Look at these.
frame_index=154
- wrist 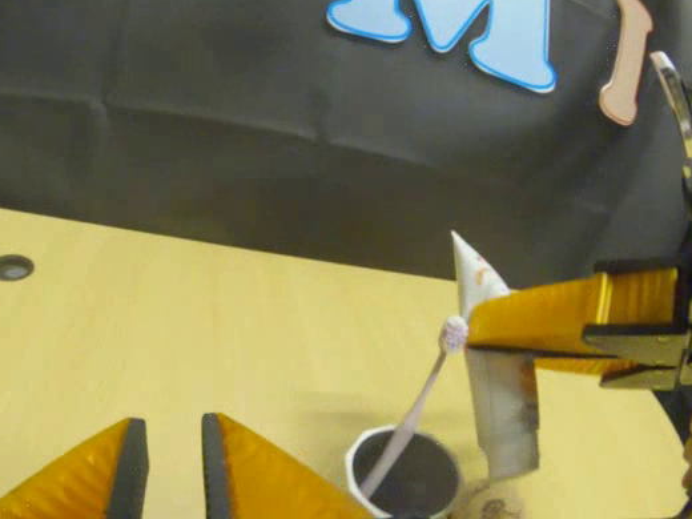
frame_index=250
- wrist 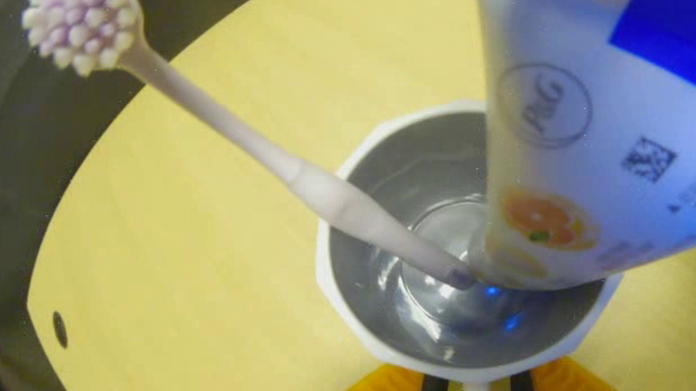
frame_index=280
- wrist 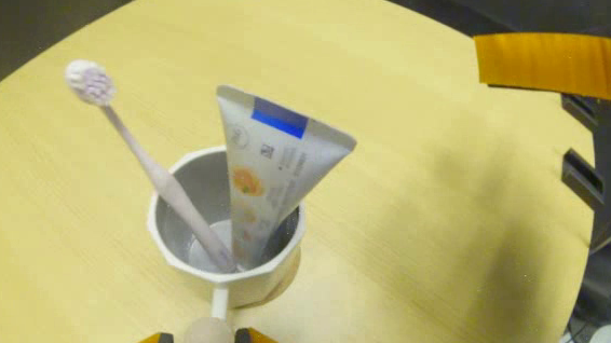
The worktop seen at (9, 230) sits 8 inches from the camera.
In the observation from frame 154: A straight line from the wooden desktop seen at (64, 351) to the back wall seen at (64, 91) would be 18 inches long.
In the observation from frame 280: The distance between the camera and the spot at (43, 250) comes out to 8 inches.
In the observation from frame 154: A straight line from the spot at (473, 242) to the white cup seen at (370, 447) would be 23 inches long.
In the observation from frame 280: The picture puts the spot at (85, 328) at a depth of 7 inches.
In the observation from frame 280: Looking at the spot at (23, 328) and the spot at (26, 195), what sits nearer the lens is the spot at (23, 328).
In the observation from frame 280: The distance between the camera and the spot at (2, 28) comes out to 11 inches.
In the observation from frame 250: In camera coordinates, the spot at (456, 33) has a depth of 10 inches.
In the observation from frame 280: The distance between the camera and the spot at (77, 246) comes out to 9 inches.
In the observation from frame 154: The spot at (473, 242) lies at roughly 32 inches from the camera.
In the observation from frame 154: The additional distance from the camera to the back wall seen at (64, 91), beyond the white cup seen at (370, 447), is 8 inches.
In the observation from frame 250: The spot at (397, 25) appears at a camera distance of 11 inches.
